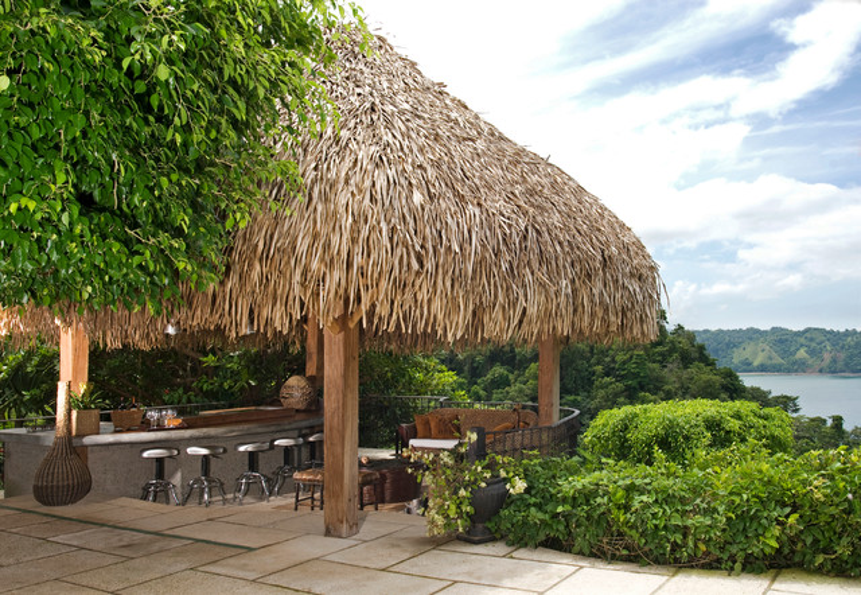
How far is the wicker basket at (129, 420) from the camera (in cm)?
803.1
